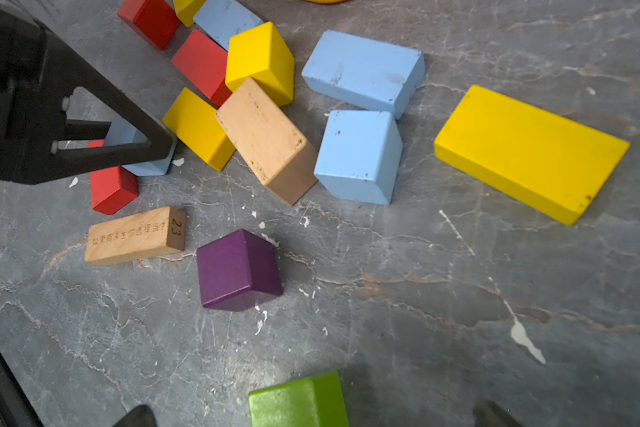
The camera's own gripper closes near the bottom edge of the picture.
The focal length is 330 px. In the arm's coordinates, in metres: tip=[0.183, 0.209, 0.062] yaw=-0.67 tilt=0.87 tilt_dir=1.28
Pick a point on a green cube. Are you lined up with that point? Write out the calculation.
Green cube: pixel (299, 425)
Spot straight below the gripper: (365, 396)
Offset right in the image: about -0.017 m
Offset up in the image: about -0.007 m
Image right, in the arm's axes = (cos(yaw), sin(yaw)) = (cos(-0.67), sin(-0.67)) = (0.784, -0.621)
Image up, in the arm's axes = (-sin(yaw), cos(yaw)) = (0.621, 0.784)
Move = offset right * image right + offset up * image up = -0.017 * (0.784, -0.621) + (-0.007) * (0.621, 0.784) = (-0.018, 0.005) m
New position = tip + move = (0.183, 0.209) + (-0.018, 0.005) = (0.165, 0.214) m
Distance to move = sqrt((-0.018)^2 + 0.005^2) = 0.019 m
Lined up (within 0.02 m)? 0.019 < 0.02, so yes
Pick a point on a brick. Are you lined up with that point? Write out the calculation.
Brick: pixel (362, 73)
Spot straight below the gripper: (365, 396)
Offset right in the image: about 0.009 m
Offset up in the image: about 0.143 m
Image right, in the arm's axes = (cos(yaw), sin(yaw)) = (cos(-0.67), sin(-0.67)) = (0.784, -0.621)
Image up, in the arm's axes = (-sin(yaw), cos(yaw)) = (0.621, 0.784)
Move = offset right * image right + offset up * image up = 0.009 * (0.784, -0.621) + 0.143 * (0.621, 0.784) = (0.096, 0.107) m
New position = tip + move = (0.183, 0.209) + (0.096, 0.107) = (0.279, 0.316) m
Distance to move = sqrt(0.096^2 + 0.107^2) = 0.144 m
Lined up (within 0.02 m)? 0.144 >= 0.02, so no
